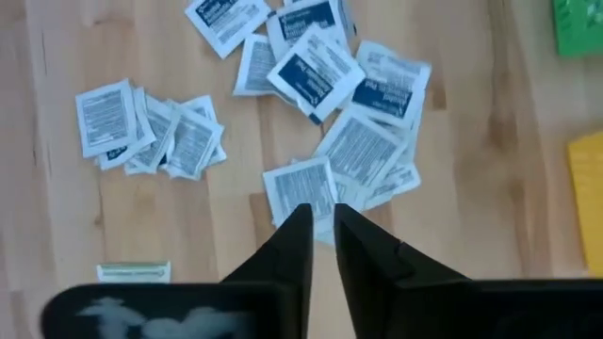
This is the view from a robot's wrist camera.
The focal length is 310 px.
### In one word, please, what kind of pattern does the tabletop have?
Woodgrain

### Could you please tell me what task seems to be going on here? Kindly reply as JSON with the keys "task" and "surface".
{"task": "sorting or gathering small packets", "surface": "wooden table"}

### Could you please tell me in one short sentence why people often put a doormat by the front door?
People use a doormat to wipe dirt and water off their shoes before going inside.

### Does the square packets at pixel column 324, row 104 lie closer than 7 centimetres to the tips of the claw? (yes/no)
No

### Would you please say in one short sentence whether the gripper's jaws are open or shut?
The gripper's jaws are slightly open.

